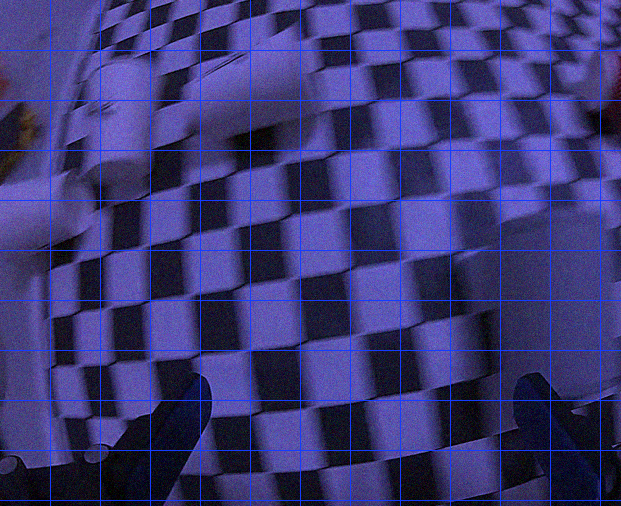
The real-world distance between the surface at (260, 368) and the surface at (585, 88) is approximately 37 centimeters.
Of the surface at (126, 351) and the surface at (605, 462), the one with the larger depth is the surface at (126, 351).
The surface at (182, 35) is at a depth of 32 centimeters.
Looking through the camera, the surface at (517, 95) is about 26 centimeters away.
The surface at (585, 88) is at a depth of 25 centimeters.
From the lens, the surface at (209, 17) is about 32 centimeters away.
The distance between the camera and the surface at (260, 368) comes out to 23 centimeters.
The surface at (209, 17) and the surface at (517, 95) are 31 centimeters apart.
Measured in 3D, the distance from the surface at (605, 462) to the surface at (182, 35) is 43 centimeters.
